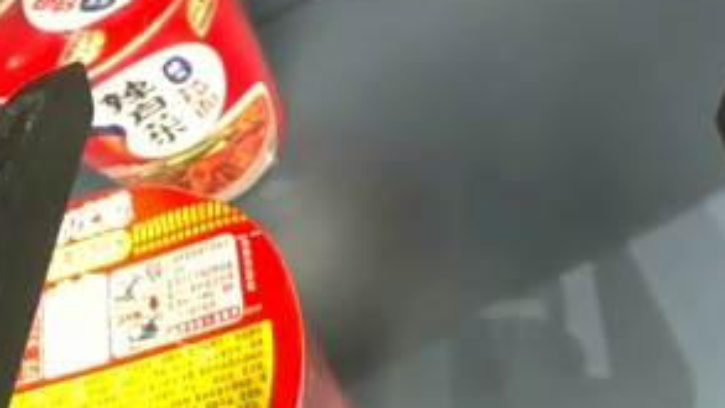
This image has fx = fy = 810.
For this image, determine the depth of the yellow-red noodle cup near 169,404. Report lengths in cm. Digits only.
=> 15.7
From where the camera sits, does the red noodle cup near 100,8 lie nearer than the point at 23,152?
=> no
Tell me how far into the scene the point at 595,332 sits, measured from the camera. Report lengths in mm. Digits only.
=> 252
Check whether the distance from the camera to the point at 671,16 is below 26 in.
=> yes
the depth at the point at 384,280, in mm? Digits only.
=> 277
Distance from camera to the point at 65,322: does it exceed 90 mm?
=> yes
